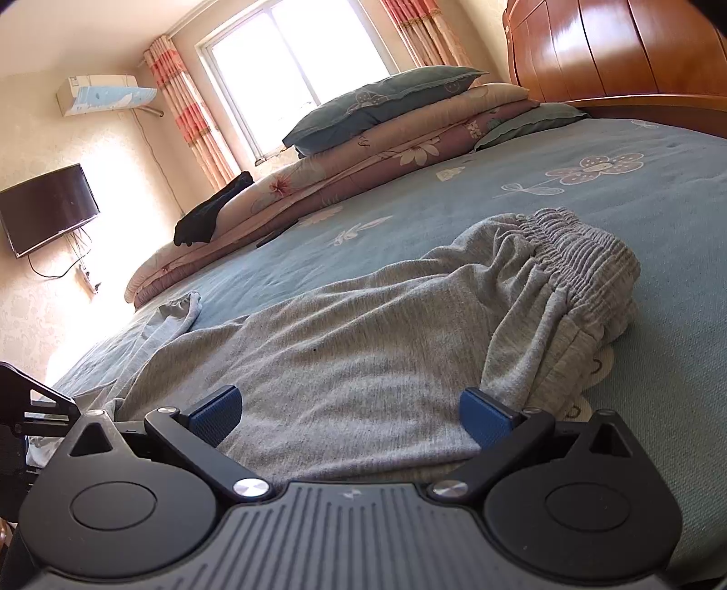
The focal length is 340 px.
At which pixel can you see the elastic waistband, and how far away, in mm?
[586, 250], 138 mm

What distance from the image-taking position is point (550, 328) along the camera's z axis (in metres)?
0.128

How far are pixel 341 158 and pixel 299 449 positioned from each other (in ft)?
3.321

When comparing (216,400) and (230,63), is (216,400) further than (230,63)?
No

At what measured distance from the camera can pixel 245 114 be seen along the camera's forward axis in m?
2.446

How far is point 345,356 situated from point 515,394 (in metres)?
0.123

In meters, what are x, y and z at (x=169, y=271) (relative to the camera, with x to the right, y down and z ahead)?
(-0.790, -0.177, 1.300)

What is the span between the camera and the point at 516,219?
0.701 feet

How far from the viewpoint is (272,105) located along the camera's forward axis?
94.04 inches

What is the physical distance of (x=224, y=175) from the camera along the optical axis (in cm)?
249.1

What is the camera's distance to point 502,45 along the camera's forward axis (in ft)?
4.700

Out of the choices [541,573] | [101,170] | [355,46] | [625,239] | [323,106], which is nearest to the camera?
[541,573]

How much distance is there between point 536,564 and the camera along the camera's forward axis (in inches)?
1.28

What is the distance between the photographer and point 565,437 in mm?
70

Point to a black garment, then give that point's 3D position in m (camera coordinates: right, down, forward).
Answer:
[214, 213], at (-0.516, -0.366, 1.150)

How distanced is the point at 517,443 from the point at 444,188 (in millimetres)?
570

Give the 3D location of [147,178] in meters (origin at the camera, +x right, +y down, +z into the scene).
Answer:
(-1.654, -1.079, 2.215)

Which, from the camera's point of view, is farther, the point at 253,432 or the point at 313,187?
the point at 313,187

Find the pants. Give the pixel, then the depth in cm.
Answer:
(364, 336), 22.4 cm

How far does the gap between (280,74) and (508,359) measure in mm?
2963

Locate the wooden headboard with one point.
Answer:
[614, 50]
